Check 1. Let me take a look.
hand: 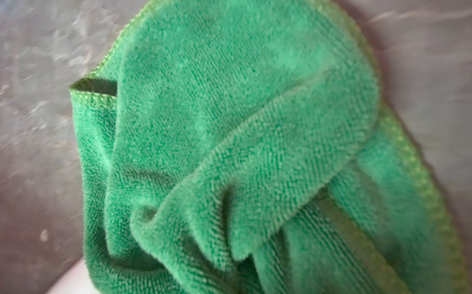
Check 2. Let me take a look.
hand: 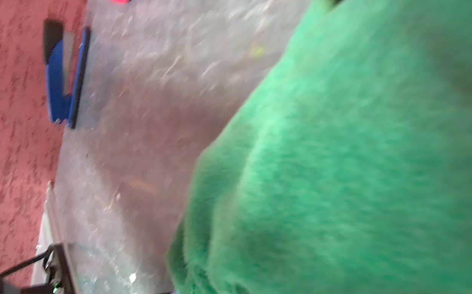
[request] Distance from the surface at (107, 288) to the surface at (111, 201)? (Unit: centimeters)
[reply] 8.4
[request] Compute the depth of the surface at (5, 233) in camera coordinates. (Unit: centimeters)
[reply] 53.8
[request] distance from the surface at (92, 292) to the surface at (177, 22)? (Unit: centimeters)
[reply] 28.5
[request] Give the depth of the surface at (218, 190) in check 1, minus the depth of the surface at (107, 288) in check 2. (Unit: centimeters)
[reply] -15.8
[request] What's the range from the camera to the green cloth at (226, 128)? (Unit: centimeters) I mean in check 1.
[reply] 10.2
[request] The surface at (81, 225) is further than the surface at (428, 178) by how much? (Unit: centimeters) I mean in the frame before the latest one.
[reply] 6.1
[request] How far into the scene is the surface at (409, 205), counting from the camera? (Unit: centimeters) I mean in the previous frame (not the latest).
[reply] 7.8
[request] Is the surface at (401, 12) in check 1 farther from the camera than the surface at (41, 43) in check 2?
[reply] no
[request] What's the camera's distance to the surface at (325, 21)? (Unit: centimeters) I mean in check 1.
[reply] 9.2
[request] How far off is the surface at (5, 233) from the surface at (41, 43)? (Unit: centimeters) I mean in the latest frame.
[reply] 39.0
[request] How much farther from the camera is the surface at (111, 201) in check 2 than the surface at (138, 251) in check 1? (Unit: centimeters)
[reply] 16.3
